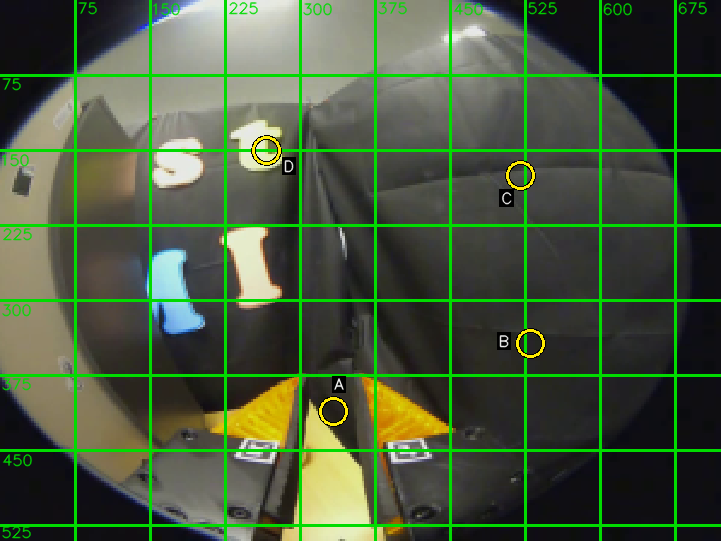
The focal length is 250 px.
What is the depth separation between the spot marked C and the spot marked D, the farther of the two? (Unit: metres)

0.404 meters

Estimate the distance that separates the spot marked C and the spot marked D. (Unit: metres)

0.850 meters

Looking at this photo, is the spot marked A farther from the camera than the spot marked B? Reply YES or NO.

YES

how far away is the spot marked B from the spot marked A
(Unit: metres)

0.817 meters

